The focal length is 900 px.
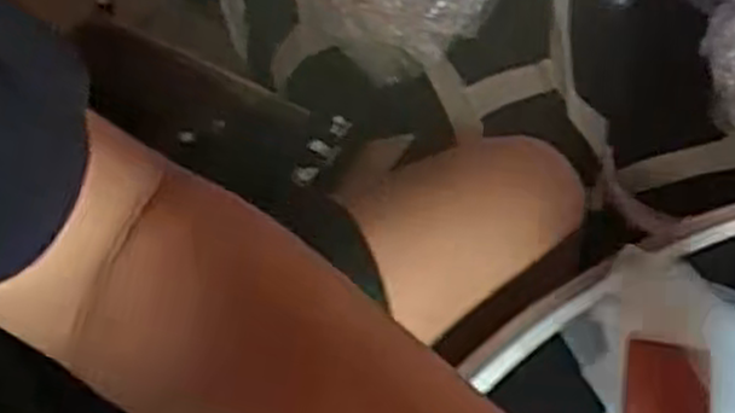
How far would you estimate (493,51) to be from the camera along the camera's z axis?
102.8 centimetres

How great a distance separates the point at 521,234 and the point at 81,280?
0.284 meters

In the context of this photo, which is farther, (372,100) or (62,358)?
(372,100)

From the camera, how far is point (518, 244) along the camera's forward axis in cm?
56.6

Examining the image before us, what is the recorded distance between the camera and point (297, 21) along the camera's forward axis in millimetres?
1027

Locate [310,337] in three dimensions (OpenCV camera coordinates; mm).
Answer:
(-19, 47, 335)

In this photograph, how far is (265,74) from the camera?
43.37 inches

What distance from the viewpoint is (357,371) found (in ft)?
1.070

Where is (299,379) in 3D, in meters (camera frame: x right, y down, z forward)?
(-0.023, 0.062, 0.336)

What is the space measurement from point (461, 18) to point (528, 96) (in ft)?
0.406

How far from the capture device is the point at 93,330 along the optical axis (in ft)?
1.219

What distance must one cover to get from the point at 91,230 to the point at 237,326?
0.217 feet

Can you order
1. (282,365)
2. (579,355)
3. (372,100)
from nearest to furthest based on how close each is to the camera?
1. (282,365)
2. (579,355)
3. (372,100)

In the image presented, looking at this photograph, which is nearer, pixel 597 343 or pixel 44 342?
pixel 44 342

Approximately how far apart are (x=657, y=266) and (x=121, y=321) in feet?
1.071

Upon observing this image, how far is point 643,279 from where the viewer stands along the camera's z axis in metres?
0.541

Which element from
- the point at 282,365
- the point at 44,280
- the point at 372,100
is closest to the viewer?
the point at 282,365

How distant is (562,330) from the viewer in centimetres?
52.9

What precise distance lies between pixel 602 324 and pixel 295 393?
0.255 metres

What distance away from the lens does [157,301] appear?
0.356 metres

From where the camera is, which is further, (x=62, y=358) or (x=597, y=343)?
(x=597, y=343)

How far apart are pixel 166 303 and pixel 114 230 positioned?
34 millimetres

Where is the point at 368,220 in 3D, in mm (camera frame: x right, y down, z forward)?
(2, 9, 587)
